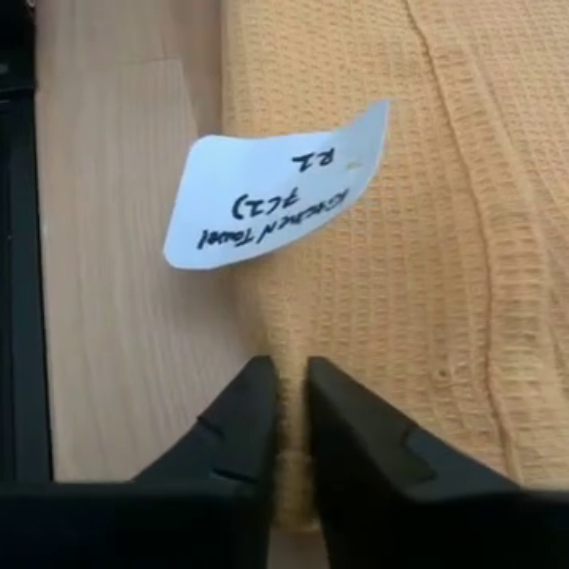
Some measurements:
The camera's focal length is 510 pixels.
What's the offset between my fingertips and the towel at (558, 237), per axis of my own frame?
For the jaws to reach the towel at (558, 237), they need to travel 66 mm right, 23 mm up and 25 mm forward.
